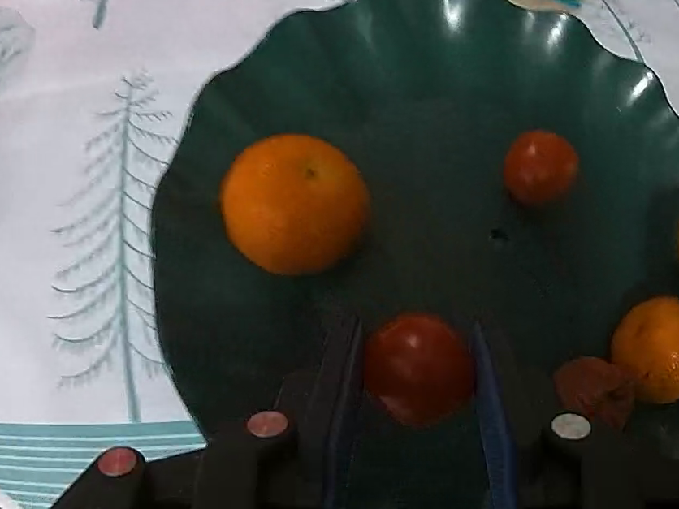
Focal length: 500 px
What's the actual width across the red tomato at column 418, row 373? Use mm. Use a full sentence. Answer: A gripper closing on the red tomato at column 418, row 373 needs an opening of about 25 mm.
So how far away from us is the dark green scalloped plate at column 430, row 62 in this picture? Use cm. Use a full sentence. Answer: Measured from the camera, the dark green scalloped plate at column 430, row 62 is 21.2 cm away.
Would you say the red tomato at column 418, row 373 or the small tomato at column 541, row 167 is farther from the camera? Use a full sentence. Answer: Looking at the red tomato at column 418, row 373 and the small tomato at column 541, row 167, the one further back is the small tomato.
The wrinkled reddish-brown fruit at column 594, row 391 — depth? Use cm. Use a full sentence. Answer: The wrinkled reddish-brown fruit at column 594, row 391 lies at roughly 14.3 cm from the camera.
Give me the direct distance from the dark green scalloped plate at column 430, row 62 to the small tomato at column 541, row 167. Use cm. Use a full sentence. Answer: From the dark green scalloped plate at column 430, row 62 to the small tomato at column 541, row 167 it is 7.1 cm.
